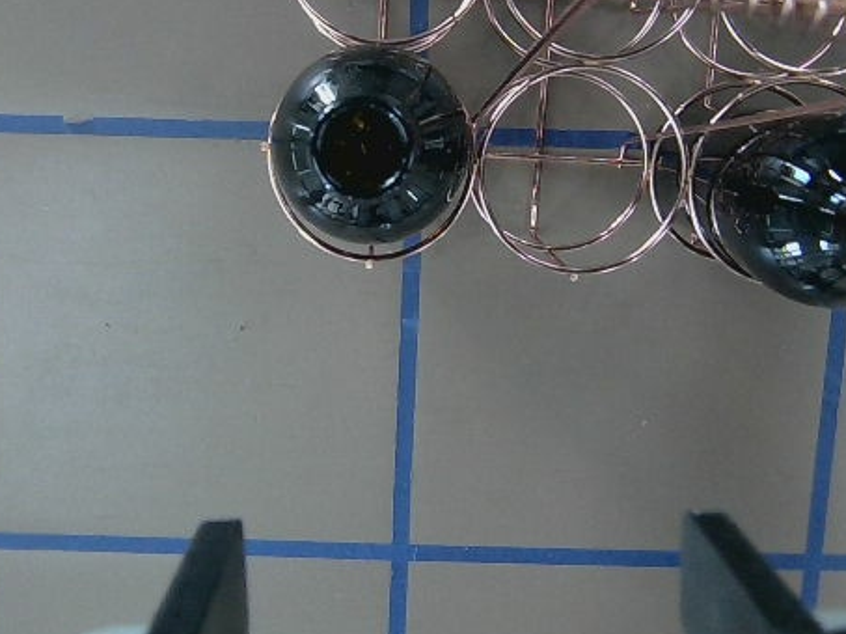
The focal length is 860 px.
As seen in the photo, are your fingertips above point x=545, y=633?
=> Yes.
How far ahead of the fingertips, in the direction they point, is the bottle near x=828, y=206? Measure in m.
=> 0.133 m ahead.
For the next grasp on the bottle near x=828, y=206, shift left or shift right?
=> For the bottle near x=828, y=206, it's right.
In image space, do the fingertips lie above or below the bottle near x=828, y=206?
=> In the picture, the fingertips are below the bottle near x=828, y=206.
